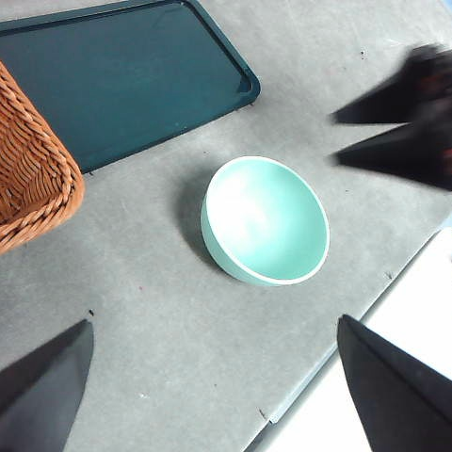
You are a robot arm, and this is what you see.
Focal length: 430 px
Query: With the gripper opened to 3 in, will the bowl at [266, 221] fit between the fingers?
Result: nope
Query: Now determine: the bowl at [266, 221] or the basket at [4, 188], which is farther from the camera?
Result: bowl
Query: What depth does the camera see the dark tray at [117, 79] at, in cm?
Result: 42.4
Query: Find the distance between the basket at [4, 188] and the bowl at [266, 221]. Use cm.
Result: 23.9
